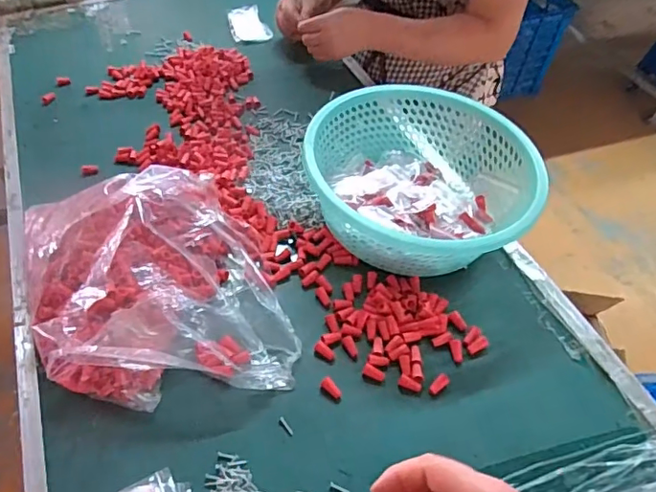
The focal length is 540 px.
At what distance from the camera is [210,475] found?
487 mm

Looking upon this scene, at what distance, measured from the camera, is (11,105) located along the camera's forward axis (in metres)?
0.848

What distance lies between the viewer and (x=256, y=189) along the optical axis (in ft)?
2.380

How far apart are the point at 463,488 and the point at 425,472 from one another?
25 millimetres

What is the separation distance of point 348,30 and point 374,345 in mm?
560

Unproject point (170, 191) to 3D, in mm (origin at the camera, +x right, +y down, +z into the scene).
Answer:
(-186, -64, 616)

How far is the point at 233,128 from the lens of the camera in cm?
83.0

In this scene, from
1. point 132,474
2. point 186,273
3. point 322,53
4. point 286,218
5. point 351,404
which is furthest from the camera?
point 322,53

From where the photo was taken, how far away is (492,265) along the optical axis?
2.252ft

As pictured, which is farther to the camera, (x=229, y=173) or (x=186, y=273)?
(x=229, y=173)

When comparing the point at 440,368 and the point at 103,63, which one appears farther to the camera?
the point at 103,63

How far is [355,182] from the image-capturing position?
0.703m

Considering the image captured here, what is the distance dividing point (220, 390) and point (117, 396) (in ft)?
0.348

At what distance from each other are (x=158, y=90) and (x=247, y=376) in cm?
55.0

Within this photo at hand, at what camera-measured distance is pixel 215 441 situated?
1.685 ft

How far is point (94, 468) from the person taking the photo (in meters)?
0.494

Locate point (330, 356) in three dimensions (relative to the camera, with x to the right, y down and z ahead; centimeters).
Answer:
(0.2, 11.9, 58.2)

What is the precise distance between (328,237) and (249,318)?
6.12 inches

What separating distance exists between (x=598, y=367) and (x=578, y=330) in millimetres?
44

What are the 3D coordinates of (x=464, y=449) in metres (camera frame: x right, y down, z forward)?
(0.131, 0.198, 0.539)

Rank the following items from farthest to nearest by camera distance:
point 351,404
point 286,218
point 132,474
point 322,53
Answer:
point 322,53
point 286,218
point 351,404
point 132,474

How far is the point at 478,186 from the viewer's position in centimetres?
74.5

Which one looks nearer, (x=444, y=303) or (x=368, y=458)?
(x=368, y=458)
